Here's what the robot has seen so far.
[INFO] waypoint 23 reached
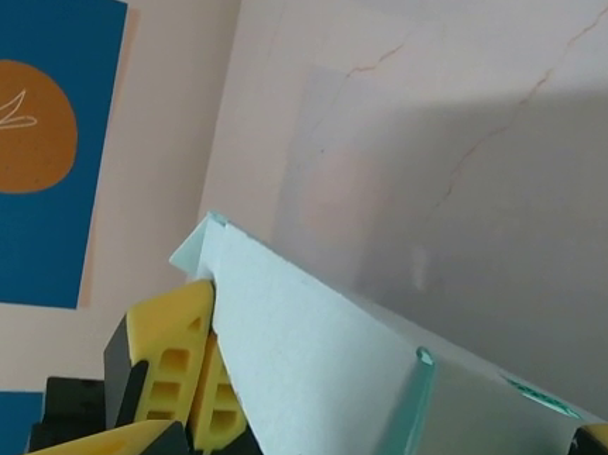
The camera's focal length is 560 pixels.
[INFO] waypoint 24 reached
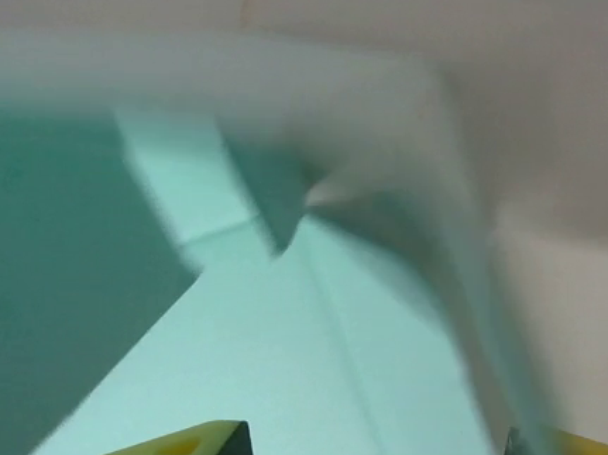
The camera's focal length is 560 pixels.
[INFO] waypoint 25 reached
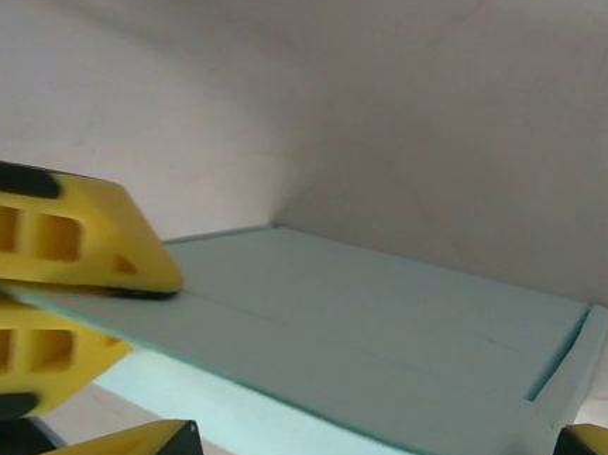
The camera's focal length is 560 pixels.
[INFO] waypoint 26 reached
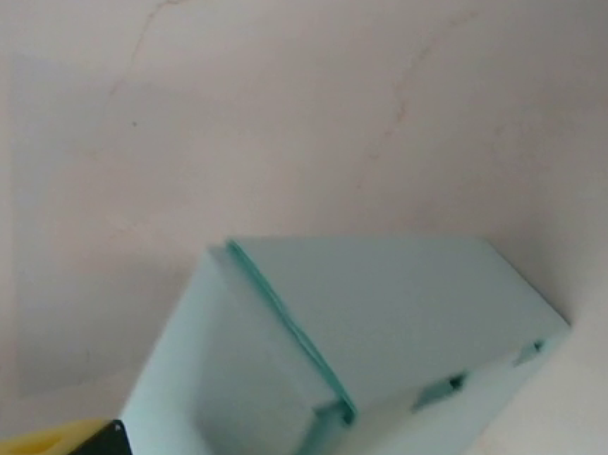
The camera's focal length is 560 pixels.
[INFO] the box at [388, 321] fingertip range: 25 millimeters
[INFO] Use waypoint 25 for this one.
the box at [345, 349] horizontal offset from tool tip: 7 millimeters to the left
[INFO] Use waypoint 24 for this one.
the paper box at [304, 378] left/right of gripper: left
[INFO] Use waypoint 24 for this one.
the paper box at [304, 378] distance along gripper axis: 46 millimeters
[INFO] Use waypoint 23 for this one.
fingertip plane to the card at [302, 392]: 27 millimeters
